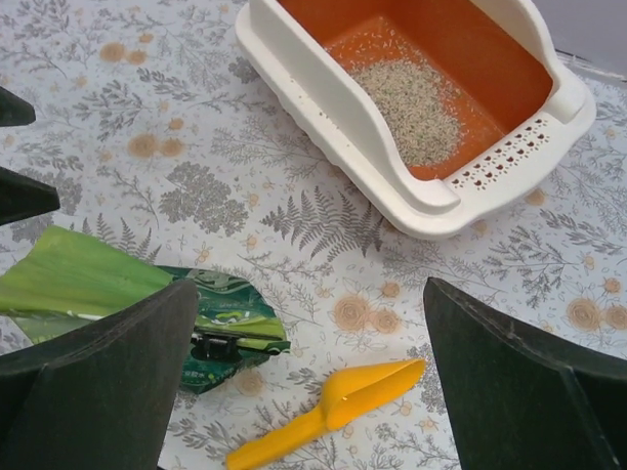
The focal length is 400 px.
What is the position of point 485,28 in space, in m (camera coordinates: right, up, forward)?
(0.216, 0.260, 0.502)

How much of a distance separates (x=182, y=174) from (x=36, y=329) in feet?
0.921

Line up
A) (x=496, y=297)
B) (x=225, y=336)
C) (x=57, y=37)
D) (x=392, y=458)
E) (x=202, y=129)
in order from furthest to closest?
(x=57, y=37), (x=202, y=129), (x=496, y=297), (x=392, y=458), (x=225, y=336)

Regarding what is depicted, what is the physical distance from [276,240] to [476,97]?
0.347 m

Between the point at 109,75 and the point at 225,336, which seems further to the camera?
the point at 109,75

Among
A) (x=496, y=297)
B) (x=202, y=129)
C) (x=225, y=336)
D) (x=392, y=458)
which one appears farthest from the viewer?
(x=202, y=129)

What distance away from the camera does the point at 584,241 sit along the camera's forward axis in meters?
0.511

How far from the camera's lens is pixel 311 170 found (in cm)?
54.7

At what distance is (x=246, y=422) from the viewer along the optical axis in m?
0.441

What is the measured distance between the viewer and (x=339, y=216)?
0.524 metres

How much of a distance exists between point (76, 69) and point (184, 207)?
0.300 m

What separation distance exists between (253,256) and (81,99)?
360 millimetres

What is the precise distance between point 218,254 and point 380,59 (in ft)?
1.231

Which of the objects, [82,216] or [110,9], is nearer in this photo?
[82,216]

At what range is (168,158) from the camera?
55.4cm

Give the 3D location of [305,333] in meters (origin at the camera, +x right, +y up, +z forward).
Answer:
(-0.009, -0.116, 0.474)

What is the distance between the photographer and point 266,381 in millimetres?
456

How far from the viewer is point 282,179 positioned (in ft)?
1.779

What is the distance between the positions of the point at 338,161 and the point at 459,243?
0.649 feet

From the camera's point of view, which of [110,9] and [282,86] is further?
[110,9]

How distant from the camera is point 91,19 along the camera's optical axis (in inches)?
25.27

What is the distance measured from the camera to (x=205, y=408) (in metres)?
0.446

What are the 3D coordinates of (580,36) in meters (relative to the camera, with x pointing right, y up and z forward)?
(0.392, 0.292, 0.585)
